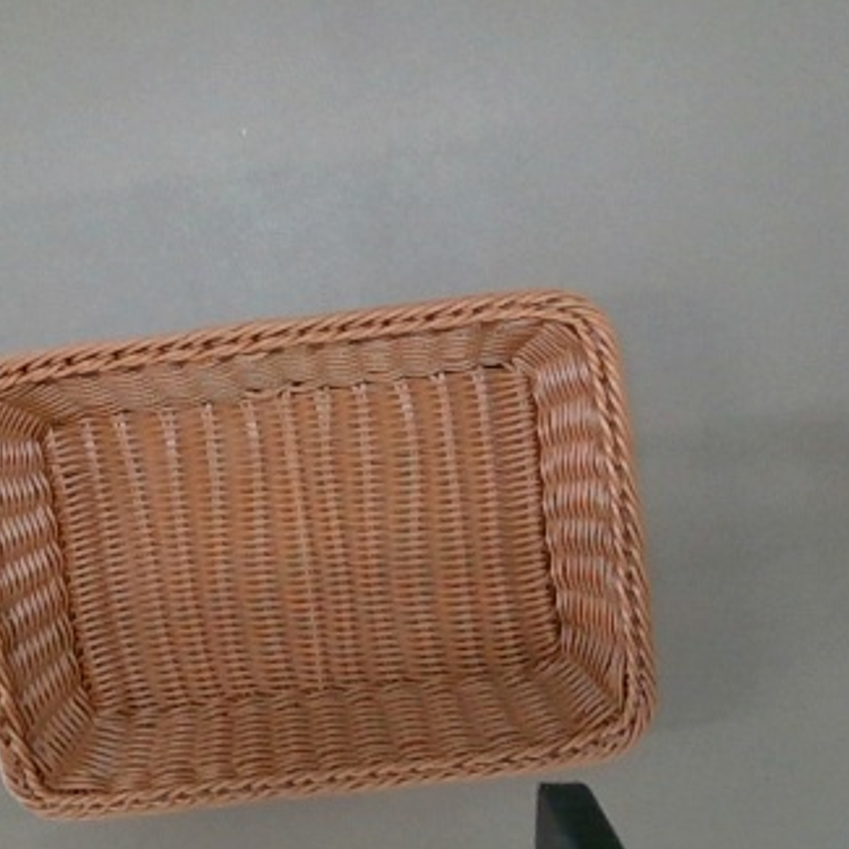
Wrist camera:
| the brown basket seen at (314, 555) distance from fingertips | 40.8 cm |
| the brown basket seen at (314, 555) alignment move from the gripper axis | 1.6 cm right, 4.7 cm down |
